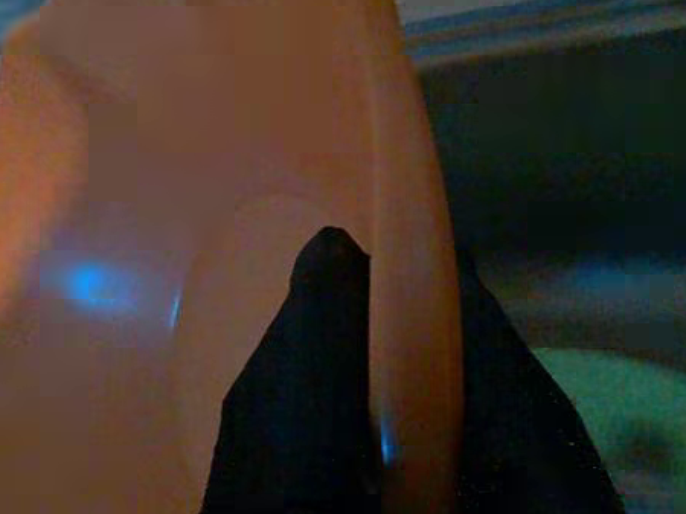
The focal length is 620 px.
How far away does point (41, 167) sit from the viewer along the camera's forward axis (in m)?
0.199

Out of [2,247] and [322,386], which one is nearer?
[322,386]

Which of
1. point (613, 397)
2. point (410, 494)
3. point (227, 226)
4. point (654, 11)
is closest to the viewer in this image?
point (410, 494)

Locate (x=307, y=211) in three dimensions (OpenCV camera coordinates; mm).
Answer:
(-9, -11, 143)

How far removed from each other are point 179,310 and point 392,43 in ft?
0.468

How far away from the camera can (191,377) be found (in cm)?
18.5

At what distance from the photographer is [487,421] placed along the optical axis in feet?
0.206

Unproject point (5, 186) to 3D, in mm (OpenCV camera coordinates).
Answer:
(-115, -24, 202)

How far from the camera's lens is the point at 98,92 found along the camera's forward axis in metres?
0.189

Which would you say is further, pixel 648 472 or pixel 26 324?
pixel 648 472

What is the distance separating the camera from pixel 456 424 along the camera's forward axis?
6.5 cm

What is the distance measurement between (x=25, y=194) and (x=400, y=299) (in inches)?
7.02

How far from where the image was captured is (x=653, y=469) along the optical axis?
29.6cm

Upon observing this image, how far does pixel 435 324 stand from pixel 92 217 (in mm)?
167

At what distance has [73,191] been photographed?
7.91 inches

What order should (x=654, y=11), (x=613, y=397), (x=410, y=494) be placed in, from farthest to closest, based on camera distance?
(x=613, y=397)
(x=654, y=11)
(x=410, y=494)

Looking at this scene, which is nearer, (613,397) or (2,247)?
(2,247)

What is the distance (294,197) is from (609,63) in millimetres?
201

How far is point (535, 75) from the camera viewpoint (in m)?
0.292

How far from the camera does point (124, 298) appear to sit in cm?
20.6

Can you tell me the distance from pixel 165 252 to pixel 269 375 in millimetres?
141

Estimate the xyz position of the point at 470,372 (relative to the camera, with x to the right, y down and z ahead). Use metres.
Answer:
(0.013, 0.012, 0.066)

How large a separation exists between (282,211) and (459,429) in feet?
0.323
